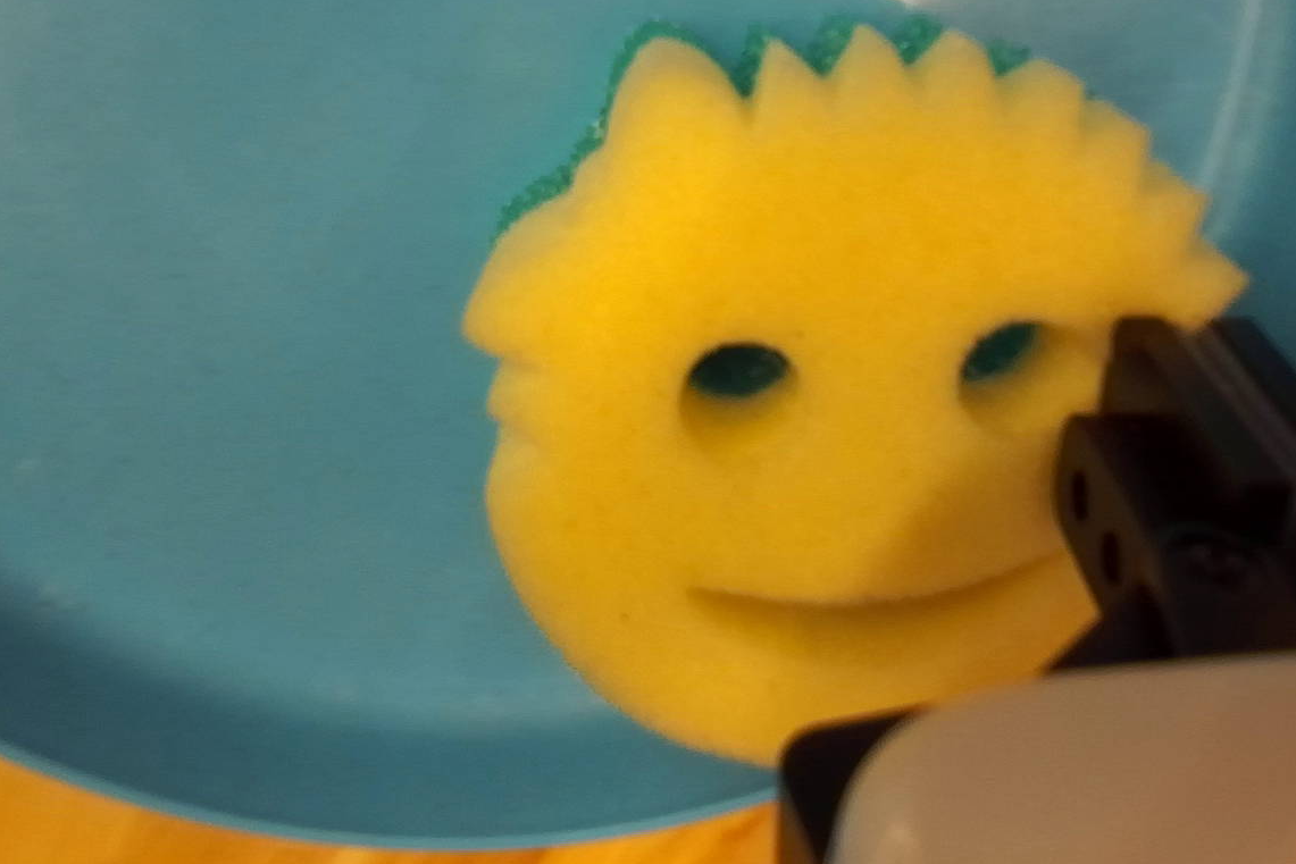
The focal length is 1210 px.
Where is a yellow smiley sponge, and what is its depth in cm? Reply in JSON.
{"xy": [813, 287], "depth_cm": 14.3}
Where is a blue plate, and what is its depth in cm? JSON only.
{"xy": [102, 92], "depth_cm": 15.6}
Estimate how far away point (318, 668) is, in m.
0.198
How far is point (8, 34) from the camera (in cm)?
15.1
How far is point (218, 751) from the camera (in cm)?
18.7
